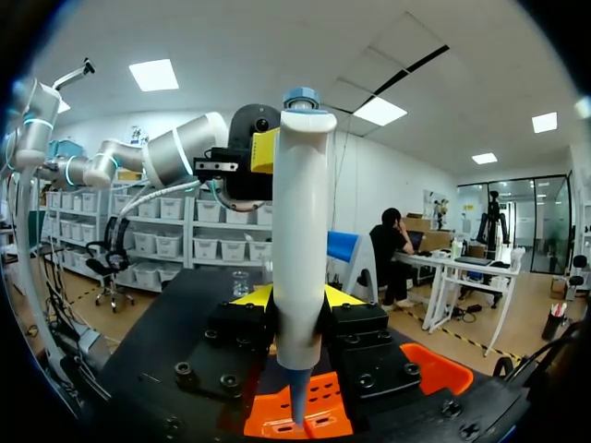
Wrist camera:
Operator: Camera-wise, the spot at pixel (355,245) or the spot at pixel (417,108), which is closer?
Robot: the spot at pixel (355,245)
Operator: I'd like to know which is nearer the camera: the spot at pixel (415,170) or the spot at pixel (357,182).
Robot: the spot at pixel (357,182)
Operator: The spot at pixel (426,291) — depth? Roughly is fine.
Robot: 8 feet
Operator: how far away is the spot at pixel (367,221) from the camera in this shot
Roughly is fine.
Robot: 11 feet
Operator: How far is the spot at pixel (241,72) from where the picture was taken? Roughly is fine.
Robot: 6 feet
